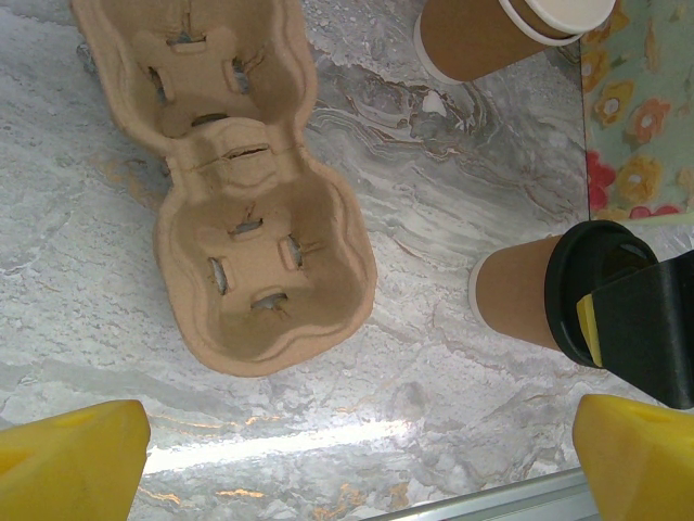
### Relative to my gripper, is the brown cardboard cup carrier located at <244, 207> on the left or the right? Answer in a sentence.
It's left for the brown cardboard cup carrier located at <244, 207>.

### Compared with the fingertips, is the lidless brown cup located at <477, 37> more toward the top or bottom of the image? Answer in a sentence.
The lidless brown cup located at <477, 37> is closer to the top edge than the fingertips.

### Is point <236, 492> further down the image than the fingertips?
Yes.

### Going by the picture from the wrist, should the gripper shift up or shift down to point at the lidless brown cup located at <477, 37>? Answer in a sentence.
Nudge it up.

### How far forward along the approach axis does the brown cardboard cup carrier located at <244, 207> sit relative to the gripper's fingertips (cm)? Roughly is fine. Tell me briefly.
Around 14 cm to go.

